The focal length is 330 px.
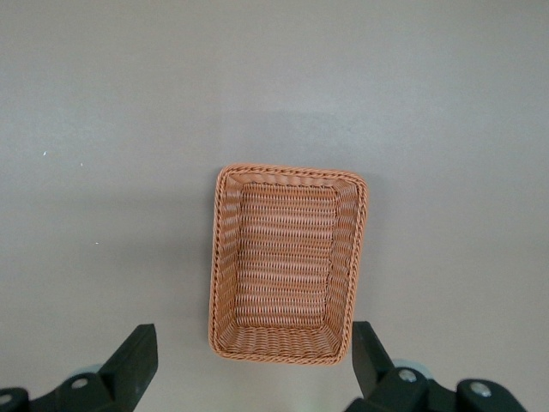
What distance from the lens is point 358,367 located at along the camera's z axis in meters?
0.138

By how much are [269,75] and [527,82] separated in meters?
0.439

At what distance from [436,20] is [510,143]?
9.81 inches

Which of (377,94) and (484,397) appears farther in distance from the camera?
(377,94)

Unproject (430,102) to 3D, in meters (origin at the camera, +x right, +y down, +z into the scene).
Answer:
(0.265, -0.181, 0.569)

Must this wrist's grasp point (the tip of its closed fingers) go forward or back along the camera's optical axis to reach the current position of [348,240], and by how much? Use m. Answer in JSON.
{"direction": "forward", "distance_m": 0.397}

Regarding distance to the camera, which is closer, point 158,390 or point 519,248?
point 519,248

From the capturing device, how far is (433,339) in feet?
2.077

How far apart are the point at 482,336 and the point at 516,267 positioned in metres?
0.148

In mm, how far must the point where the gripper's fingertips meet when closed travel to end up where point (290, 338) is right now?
485

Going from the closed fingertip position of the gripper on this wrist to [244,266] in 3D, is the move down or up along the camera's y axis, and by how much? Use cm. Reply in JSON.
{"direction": "down", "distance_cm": 4.9}

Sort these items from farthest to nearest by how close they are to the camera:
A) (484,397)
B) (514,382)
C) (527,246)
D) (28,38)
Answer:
(514,382) → (527,246) → (28,38) → (484,397)

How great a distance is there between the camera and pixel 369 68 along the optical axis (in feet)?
1.841

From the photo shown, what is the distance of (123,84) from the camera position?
570 millimetres

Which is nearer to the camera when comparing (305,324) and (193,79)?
(193,79)

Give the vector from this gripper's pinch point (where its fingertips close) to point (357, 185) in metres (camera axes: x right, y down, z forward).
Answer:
(0.140, -0.094, 0.369)

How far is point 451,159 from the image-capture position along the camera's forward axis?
1.911 feet

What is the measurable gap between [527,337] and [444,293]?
0.187 metres

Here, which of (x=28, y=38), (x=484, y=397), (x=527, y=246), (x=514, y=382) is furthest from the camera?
(x=514, y=382)

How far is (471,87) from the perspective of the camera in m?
0.564

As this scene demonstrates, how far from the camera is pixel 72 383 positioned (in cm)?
10.2

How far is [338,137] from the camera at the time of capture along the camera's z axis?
1.903 ft

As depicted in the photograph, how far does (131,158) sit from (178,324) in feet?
1.061

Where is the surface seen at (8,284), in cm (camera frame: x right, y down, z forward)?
(-51.0, 14.7, 62.5)

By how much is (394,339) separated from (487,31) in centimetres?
56.9

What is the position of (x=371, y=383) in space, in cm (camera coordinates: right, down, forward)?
(3.4, 6.3, 11.8)

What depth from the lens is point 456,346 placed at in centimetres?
63.5
